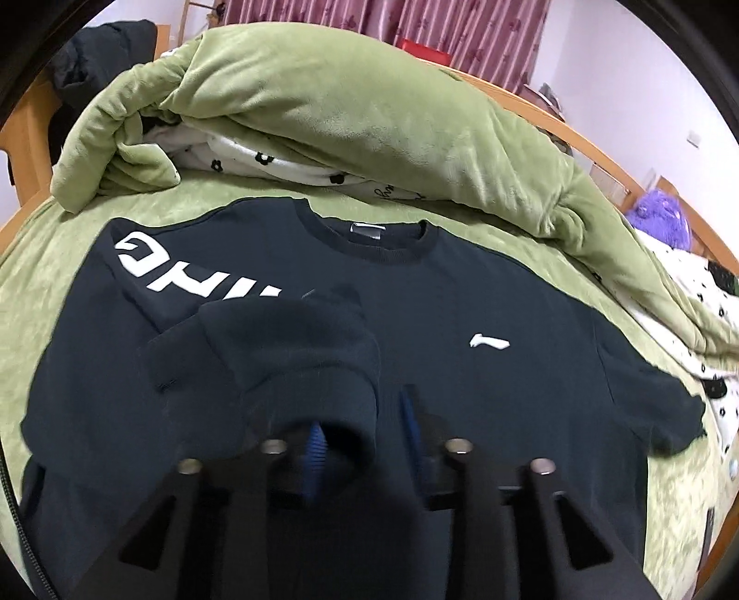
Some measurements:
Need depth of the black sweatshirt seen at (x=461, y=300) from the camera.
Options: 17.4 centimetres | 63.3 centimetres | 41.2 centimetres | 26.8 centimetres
26.8 centimetres
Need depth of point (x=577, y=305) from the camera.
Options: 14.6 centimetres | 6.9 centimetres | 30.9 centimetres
30.9 centimetres
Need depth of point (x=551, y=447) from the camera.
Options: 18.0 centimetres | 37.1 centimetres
18.0 centimetres
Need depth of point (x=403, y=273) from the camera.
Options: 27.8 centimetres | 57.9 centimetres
27.8 centimetres
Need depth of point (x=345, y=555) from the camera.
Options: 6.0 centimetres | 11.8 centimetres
11.8 centimetres
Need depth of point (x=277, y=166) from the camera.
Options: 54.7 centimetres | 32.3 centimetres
32.3 centimetres
